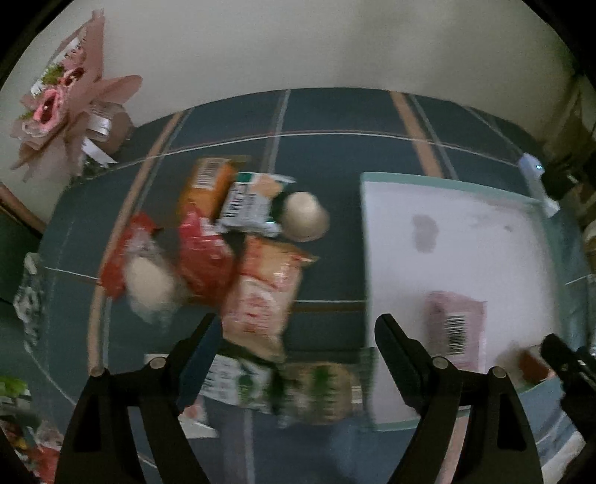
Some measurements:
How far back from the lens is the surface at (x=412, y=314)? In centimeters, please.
18 cm
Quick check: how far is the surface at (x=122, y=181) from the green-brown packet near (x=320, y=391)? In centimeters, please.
44 cm
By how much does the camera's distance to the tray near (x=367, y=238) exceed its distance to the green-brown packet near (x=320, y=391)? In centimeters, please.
6 cm
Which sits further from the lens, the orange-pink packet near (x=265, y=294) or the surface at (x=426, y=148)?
The surface at (x=426, y=148)
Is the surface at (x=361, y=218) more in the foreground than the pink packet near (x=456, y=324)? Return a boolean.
False
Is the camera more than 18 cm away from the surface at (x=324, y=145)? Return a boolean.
True
